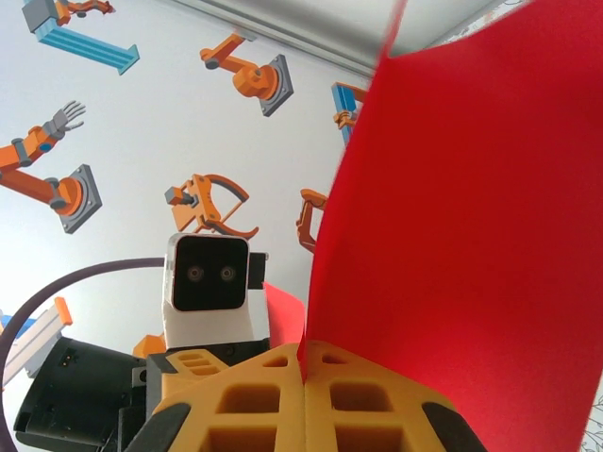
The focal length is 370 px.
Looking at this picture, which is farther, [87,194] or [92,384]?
[87,194]

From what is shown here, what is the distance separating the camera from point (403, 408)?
0.205 ft

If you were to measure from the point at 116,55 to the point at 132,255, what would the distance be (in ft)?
1.154

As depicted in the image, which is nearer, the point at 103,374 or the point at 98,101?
the point at 103,374

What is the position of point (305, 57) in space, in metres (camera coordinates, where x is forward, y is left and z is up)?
(0.746, -0.007, 0.341)

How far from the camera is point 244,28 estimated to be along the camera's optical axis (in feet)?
2.312

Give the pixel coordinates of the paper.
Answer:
(473,236)

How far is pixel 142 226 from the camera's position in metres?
0.671

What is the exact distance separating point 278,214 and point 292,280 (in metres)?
0.137

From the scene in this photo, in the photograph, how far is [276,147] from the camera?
2.419 ft

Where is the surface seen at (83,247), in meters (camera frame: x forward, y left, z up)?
(0.643, 0.379, -0.038)

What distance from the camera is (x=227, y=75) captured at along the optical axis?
0.703m

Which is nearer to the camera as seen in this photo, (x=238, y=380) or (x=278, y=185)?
(x=238, y=380)

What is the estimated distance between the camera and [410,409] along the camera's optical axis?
6.2 centimetres

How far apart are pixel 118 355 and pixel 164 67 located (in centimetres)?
57.7

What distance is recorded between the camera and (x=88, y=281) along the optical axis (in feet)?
2.061

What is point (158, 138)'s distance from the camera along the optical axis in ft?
2.201

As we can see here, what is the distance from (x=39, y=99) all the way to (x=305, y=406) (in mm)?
739

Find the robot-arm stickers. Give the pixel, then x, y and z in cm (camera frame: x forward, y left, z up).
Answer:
(57, 188), at (62.5, 41.4, 6.4)
